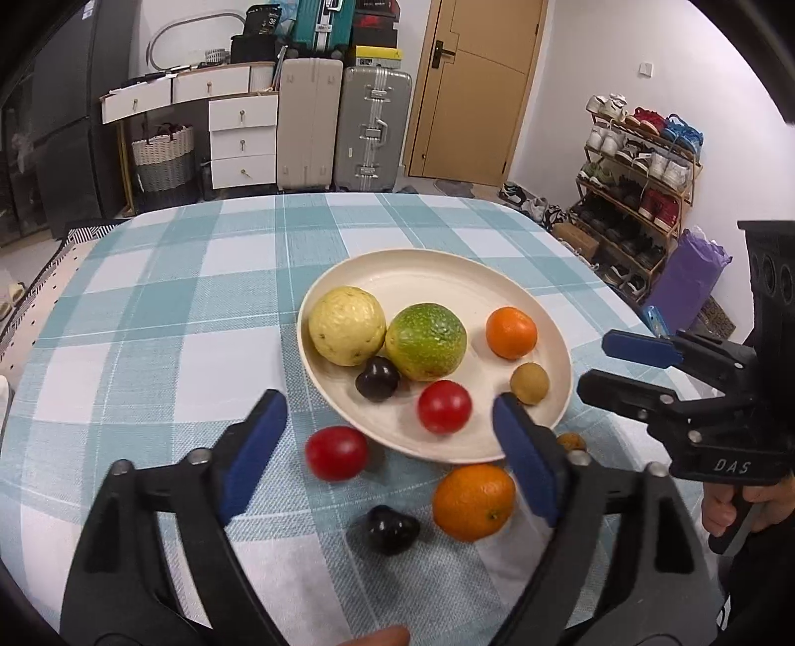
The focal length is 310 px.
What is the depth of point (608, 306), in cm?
31.7
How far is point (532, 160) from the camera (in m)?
1.972
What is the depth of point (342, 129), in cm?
130.0
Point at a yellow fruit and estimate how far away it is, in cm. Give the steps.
Position in the image: (347, 326)
Edges: (316, 352), (377, 300)
Size in pixels = √((377 − 316)² + (352 − 300)²) = 80 px
True size ≈ 4.6 cm
Distance from the camera = focal length × true size / size in pixels = 310 × 4.6 / 80 = 17.8 cm
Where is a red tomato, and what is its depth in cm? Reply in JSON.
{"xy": [443, 406], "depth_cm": 15.2}
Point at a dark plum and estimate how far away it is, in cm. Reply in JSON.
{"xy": [391, 529], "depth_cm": 10.7}
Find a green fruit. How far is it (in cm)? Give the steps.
Position in the image: (426, 341)
Edges: (397, 313), (455, 371)
Size in pixels = √((455 − 397)² + (371 − 313)²) = 82 px
True size ≈ 4.7 cm
Distance from the camera = focal length × true size / size in pixels = 310 × 4.7 / 82 = 17.8 cm
